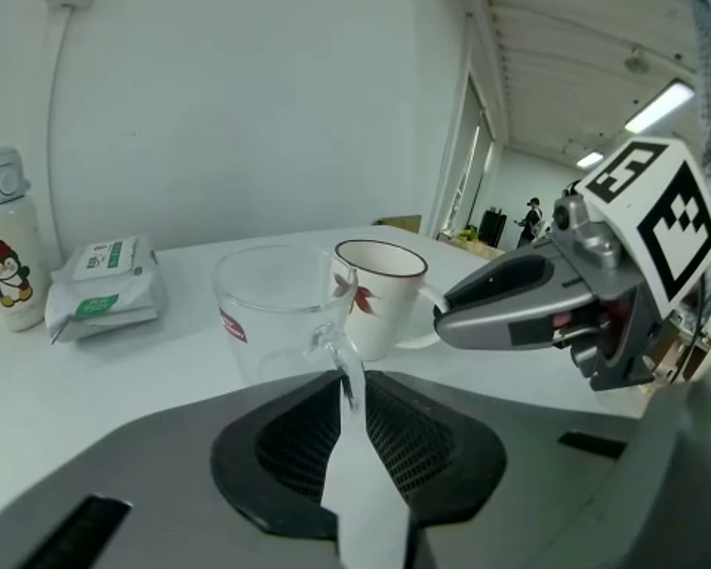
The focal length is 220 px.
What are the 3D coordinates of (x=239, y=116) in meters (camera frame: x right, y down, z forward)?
(-0.260, -0.376, 0.385)

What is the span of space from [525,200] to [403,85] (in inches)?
157.51

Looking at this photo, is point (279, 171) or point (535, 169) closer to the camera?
point (279, 171)

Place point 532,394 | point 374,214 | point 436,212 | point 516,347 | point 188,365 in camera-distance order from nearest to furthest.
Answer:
point 516,347 < point 188,365 < point 532,394 < point 374,214 < point 436,212

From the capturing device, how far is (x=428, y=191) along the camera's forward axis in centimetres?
140.7

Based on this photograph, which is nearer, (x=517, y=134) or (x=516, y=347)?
(x=516, y=347)

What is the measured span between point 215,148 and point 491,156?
14.677 feet

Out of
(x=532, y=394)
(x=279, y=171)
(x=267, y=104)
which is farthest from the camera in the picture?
(x=279, y=171)

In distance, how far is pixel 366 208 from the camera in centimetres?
91.9

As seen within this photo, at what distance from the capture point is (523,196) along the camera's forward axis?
3.394 meters

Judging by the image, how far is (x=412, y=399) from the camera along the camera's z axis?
78 millimetres

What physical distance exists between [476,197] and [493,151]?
937 millimetres

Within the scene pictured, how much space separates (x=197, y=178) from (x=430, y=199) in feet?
4.759

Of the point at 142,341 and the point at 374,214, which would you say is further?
the point at 374,214

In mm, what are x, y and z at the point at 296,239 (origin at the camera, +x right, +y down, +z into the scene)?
(-134, -103, 491)

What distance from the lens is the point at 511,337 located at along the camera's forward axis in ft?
0.391

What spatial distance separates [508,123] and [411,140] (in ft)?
11.074

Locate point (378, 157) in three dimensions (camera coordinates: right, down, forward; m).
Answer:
(0.098, -0.521, 0.834)

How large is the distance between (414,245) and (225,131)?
0.541 metres

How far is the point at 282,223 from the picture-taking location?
2.024 feet

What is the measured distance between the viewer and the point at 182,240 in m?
0.417

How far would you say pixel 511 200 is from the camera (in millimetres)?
3517

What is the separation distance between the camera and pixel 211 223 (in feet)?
1.485
